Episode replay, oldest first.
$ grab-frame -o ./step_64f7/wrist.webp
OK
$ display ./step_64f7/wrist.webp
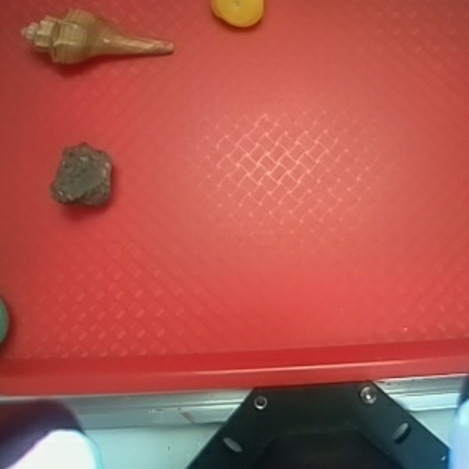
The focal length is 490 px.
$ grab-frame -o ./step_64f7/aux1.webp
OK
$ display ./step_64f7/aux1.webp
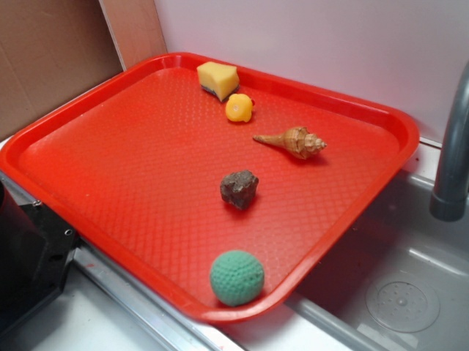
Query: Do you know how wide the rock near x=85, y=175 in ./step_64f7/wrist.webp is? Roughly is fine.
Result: 31 millimetres
